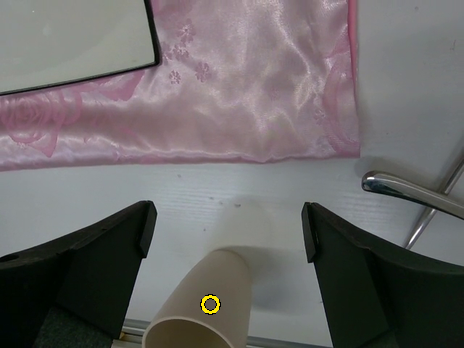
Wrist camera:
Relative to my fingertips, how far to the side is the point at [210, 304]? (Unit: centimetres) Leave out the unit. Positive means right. -1.5
